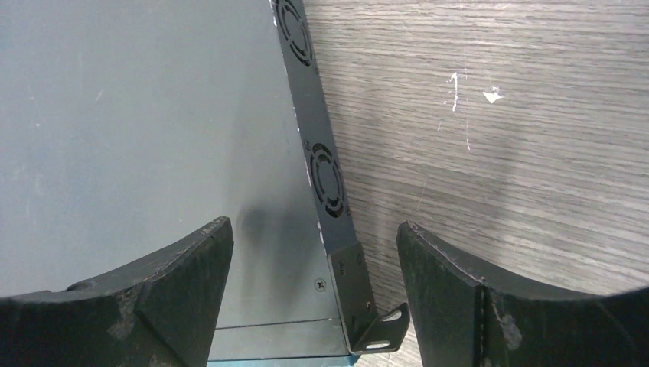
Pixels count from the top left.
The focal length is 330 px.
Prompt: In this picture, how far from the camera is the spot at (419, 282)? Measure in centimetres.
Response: roughly 11.6 cm

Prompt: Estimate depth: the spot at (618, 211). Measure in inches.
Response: roughly 5.2 in

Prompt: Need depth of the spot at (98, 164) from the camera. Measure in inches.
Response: roughly 7.9 in

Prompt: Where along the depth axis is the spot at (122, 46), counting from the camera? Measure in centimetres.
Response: roughly 19.1 cm

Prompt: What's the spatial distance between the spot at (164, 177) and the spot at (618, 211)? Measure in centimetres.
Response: roughly 20.9 cm

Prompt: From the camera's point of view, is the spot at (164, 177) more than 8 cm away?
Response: yes

